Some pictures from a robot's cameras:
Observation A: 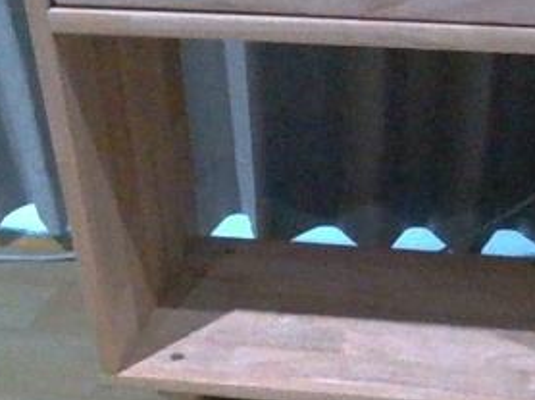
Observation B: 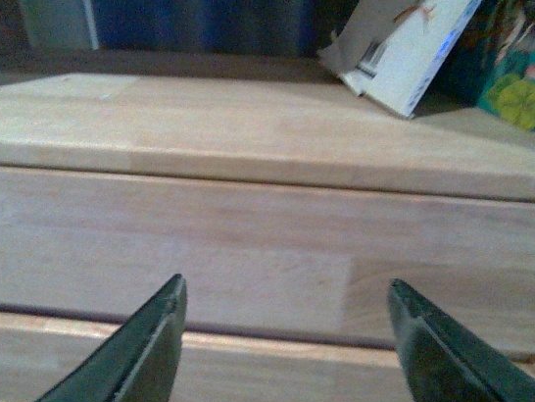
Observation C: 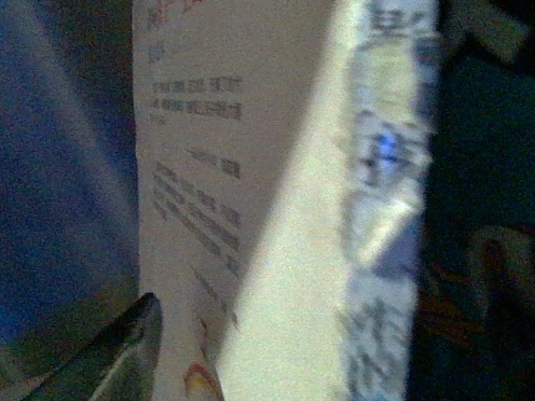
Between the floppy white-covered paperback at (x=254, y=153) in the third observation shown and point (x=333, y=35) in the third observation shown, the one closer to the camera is point (x=333, y=35) in the third observation shown.
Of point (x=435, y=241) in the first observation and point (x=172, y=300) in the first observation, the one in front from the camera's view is point (x=172, y=300) in the first observation.
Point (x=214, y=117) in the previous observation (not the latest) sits twenty-nine centimetres from the camera.
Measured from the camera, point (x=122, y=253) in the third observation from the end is seventy-five centimetres away.
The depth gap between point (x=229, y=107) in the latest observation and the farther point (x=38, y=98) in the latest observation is twenty-six centimetres.
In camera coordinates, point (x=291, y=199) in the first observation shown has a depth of one hundred four centimetres.
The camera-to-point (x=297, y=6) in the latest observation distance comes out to six centimetres.
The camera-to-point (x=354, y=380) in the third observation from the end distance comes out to seventy-four centimetres.
